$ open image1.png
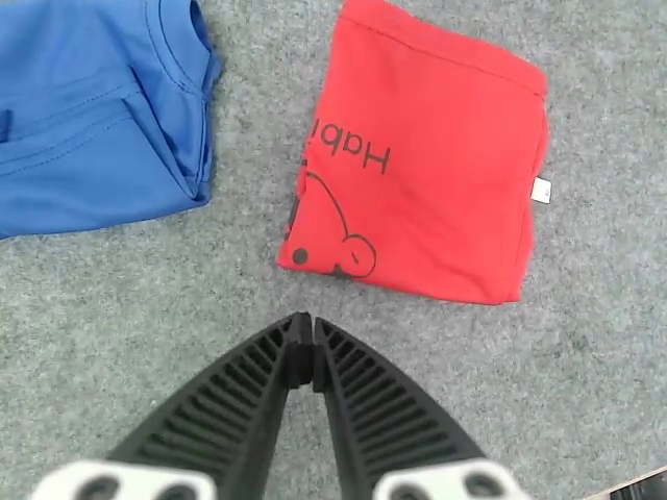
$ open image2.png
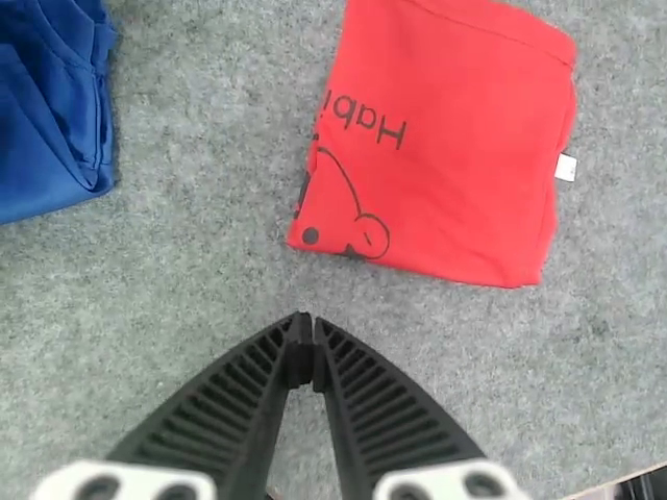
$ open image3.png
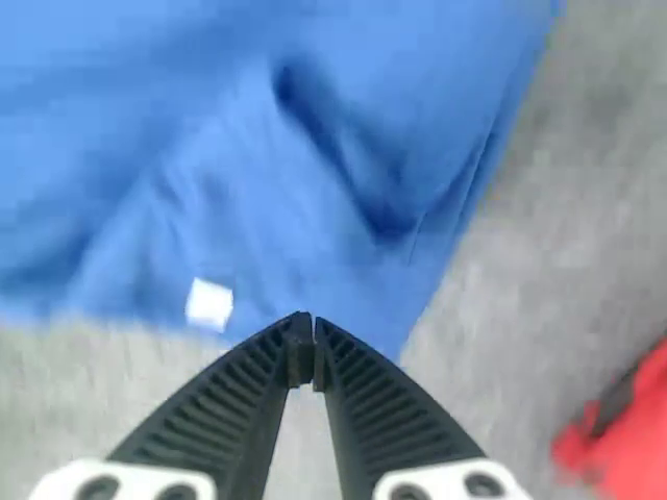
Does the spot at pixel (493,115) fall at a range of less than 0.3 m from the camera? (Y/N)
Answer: Y.
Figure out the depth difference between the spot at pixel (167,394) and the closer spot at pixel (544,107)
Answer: Seen from the camera, the spot at pixel (167,394) lies further off than the spot at pixel (544,107) by about 0.039 m.
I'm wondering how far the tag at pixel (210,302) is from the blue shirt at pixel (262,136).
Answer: Taking depth into account, the blue shirt at pixel (262,136) and the tag at pixel (210,302) are 0.066 m apart.
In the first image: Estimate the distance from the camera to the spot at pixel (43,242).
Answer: The camera is separated from the spot at pixel (43,242) by 0.261 m.
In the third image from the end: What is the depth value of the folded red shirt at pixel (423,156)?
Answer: The distance between the lens and the folded red shirt at pixel (423,156) is 0.295 m.
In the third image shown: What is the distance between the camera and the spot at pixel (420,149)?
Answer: In camera coordinates, the spot at pixel (420,149) has a depth of 0.151 m.
